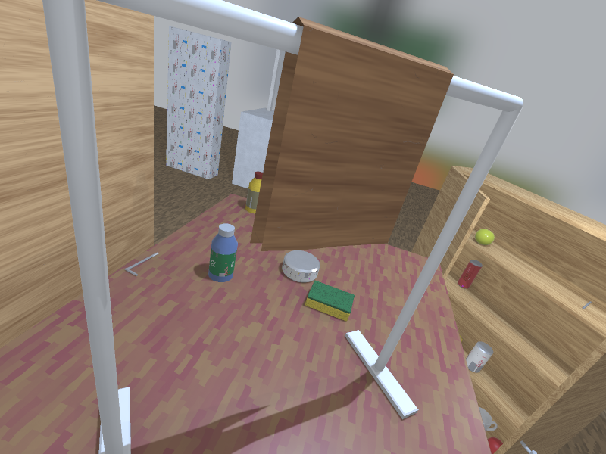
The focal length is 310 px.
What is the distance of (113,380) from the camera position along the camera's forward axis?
0.887 ft

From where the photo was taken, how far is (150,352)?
0.459 meters

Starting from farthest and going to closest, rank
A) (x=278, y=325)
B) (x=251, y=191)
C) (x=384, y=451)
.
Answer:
(x=251, y=191), (x=278, y=325), (x=384, y=451)

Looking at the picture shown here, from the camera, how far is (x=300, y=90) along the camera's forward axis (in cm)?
20.5

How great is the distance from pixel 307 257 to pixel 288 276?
0.067 m

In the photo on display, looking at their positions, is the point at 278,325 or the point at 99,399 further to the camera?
the point at 278,325

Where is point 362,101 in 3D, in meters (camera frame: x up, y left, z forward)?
(0.094, -0.044, 0.229)

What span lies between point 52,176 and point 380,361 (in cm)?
83.0

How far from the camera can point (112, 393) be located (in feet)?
0.905

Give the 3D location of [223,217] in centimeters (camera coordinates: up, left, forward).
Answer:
(2.7, 22.5, 86.4)

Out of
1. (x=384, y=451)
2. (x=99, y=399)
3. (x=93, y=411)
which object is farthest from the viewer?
(x=384, y=451)

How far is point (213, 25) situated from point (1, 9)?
0.669 metres

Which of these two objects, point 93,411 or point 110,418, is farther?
point 93,411

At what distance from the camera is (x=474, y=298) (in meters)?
1.355

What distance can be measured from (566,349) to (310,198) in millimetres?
1365

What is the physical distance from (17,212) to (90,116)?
28.56 inches

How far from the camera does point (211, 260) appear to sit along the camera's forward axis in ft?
2.011

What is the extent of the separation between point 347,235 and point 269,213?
0.088 metres

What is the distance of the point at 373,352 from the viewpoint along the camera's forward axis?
0.541 m

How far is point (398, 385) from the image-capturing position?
19.44 inches

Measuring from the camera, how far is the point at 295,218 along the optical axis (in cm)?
25.6

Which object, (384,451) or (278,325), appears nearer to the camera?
(384,451)

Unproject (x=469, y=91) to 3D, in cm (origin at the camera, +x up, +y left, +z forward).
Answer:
(12.1, -14.9, 27.4)
